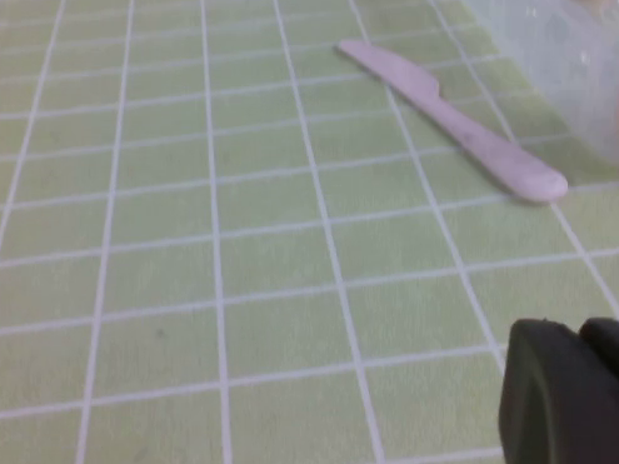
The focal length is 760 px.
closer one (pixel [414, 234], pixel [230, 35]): pixel [414, 234]
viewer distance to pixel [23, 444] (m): 0.26
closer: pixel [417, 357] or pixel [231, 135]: pixel [417, 357]
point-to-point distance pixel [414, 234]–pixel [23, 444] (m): 0.17
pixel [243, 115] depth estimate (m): 0.41
